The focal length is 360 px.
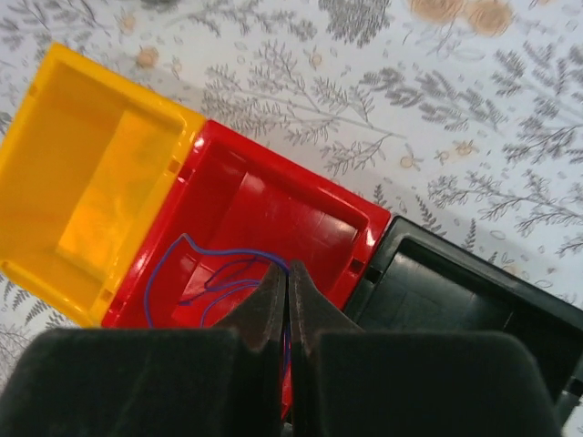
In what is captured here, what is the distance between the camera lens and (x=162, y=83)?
0.986 ft

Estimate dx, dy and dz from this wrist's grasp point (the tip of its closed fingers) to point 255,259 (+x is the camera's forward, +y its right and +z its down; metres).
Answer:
(0.128, -0.027, 0.010)

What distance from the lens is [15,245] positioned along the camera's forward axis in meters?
0.267

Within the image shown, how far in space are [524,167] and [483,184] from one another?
0.031 m

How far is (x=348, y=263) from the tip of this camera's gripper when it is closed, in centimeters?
5.4

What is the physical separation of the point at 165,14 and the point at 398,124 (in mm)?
219

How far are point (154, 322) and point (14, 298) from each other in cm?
15.5

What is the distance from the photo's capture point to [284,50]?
0.286 m

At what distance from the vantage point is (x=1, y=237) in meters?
0.254

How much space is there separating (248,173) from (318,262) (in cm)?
8.7

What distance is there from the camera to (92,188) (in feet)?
0.994

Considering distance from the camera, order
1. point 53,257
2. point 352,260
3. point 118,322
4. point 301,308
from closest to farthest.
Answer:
point 301,308, point 352,260, point 118,322, point 53,257

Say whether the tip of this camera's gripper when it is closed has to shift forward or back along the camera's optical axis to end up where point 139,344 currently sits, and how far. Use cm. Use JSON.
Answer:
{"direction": "back", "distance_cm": 11.5}

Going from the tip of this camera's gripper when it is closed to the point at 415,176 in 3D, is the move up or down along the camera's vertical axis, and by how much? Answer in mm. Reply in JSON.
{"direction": "up", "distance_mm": 54}

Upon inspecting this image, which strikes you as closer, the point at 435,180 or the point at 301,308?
the point at 301,308

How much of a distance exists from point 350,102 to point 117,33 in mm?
214

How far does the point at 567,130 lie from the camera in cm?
25.1

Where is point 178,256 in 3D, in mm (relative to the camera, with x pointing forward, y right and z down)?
(243, -77, 23)

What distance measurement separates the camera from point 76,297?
261 mm

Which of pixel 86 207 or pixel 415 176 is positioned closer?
pixel 415 176

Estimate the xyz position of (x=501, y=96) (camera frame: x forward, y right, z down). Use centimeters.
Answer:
(25.9, 15.3, -9.2)

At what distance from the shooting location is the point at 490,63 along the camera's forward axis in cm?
26.1

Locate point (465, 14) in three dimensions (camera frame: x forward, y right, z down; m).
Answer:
(0.265, 0.131, -0.156)

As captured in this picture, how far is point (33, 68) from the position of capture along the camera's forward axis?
0.321 metres

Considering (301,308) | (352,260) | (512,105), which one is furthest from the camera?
(512,105)

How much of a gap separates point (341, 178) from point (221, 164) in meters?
0.093
